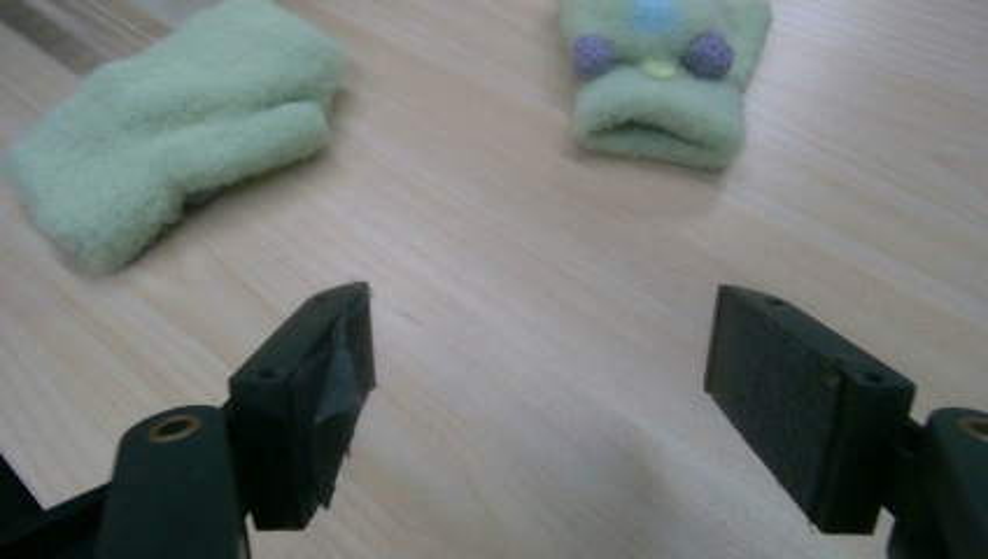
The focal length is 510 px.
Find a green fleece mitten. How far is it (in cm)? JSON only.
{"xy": [194, 115], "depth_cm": 20.3}
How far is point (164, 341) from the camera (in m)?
0.155
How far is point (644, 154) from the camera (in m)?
0.177
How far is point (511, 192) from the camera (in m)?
0.174
